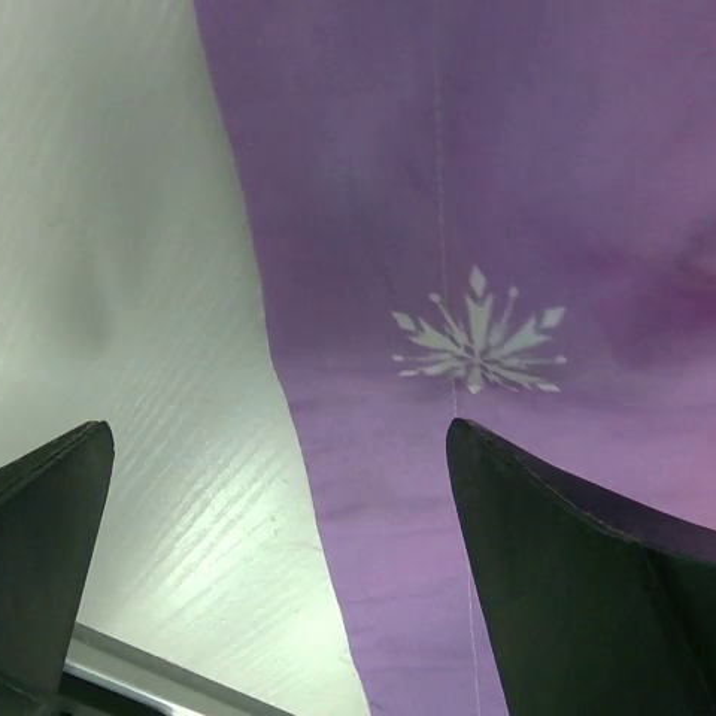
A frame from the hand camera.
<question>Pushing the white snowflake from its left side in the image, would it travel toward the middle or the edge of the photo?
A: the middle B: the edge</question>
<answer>B: the edge</answer>
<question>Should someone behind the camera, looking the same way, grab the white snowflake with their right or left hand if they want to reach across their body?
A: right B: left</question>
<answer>B: left</answer>
